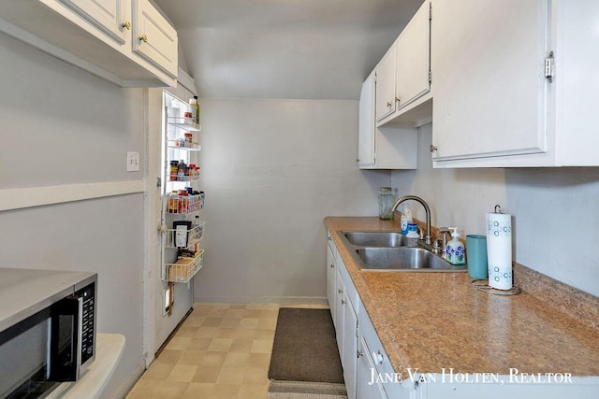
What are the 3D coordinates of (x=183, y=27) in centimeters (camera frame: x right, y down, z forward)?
(-86, -128, 258)

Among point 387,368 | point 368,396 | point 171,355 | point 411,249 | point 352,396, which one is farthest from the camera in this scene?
point 171,355

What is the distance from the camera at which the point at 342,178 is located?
335 centimetres

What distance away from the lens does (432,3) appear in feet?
4.80

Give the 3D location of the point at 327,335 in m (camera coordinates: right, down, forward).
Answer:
(0.21, 1.05, 2.67)

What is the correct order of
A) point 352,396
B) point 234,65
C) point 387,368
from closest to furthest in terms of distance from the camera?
point 387,368 → point 352,396 → point 234,65

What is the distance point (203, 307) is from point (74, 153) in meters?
2.14

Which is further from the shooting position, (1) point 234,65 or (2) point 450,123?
(1) point 234,65

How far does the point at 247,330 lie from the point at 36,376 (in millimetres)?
2116

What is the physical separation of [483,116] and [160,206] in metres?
2.00

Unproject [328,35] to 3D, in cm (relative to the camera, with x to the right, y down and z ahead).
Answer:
(22, -126, 267)

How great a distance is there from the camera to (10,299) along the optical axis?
0.77m

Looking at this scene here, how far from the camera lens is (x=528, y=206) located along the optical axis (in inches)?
50.2

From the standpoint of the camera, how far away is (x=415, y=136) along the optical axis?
2.54 metres

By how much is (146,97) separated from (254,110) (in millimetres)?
1321

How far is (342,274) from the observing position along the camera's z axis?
1.97 metres

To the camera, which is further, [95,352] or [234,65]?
[234,65]

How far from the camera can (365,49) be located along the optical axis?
2.79 m

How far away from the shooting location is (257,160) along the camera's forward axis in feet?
10.9

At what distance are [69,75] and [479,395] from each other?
5.76 ft

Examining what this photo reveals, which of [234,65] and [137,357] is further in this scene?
[234,65]

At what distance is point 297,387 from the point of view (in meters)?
2.04

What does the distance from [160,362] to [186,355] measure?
17 centimetres
